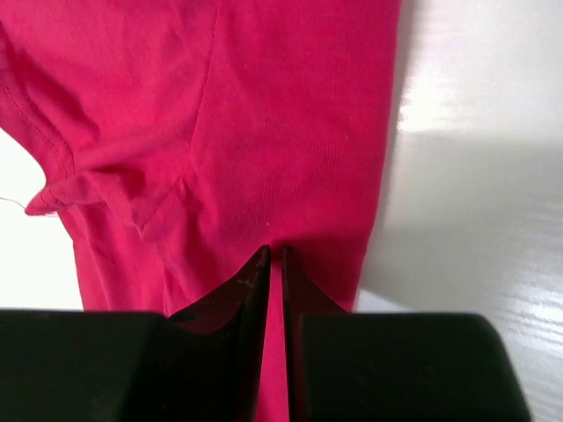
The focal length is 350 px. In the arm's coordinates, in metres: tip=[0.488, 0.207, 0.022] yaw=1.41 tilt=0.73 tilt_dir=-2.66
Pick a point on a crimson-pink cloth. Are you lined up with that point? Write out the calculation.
Crimson-pink cloth: at (198, 132)
Going straight down, the gripper lands at: (275, 252)
Gap right in the image: about -0.030 m
Gap up in the image: about 0.051 m
Image right, in the arm's axes = (cos(yaw), sin(yaw)) = (cos(1.41), sin(1.41)) = (0.160, 0.987)
Image up, in the arm's axes = (-sin(yaw), cos(yaw)) = (-0.987, 0.160)
Move = gap right * image right + gap up * image up = -0.030 * (0.160, 0.987) + 0.051 * (-0.987, 0.160) = (-0.055, -0.021) m
Goal = tip + move = (0.488, 0.207) + (-0.055, -0.021) = (0.433, 0.186) m
Length of the move = sqrt((-0.055)^2 + (-0.021)^2) = 0.059 m
Lined up (within 0.02 m)? 0.059 >= 0.02, so no
